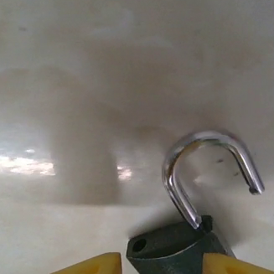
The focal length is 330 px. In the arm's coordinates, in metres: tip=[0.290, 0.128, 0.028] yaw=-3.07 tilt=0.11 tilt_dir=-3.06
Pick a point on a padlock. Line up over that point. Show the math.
Padlock: pixel (177, 268)
Going straight down, the gripper lands at: (158, 236)
Error right in the image ≈ 0.005 m
Error up in the image ≈ -0.008 m
Image right, in the arm's axes = (cos(yaw), sin(yaw)) = (cos(-3.07), sin(-3.07)) = (-0.997, -0.072)
Image up, in the arm's axes = (-sin(yaw), cos(yaw)) = (0.072, -0.997)
Move = error right · image right + error up · image up = 0.005 · (-0.997, -0.072) + (-0.008) · (0.072, -0.997) = (-0.006, 0.008) m
Target = tip + move = (0.290, 0.128) + (-0.006, 0.008) = (0.284, 0.136) m
Distance to move = √((-0.006)² + 0.008²) = 0.010 m
Lined up already (within 0.02 m)? 0.010 < 0.02, so yes
